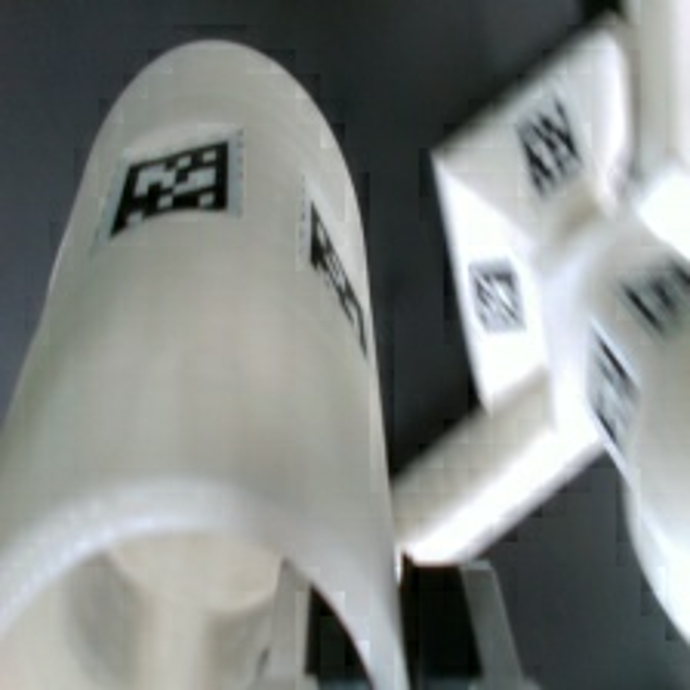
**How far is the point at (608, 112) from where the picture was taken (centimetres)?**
22

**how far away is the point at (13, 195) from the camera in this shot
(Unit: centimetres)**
20

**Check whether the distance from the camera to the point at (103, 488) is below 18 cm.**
Yes

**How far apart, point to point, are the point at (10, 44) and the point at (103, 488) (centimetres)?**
16

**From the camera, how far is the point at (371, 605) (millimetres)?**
95

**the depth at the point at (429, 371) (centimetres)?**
26

